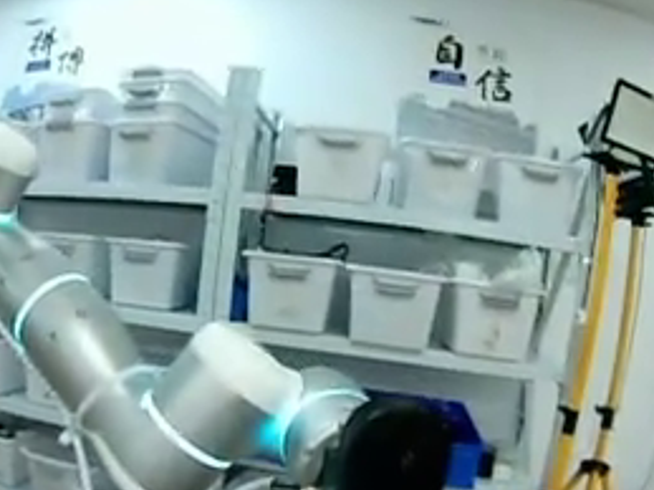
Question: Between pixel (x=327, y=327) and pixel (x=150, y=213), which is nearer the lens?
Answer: pixel (x=327, y=327)

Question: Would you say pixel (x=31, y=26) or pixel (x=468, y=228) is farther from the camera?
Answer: pixel (x=31, y=26)

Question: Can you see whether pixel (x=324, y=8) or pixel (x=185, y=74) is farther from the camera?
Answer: pixel (x=324, y=8)

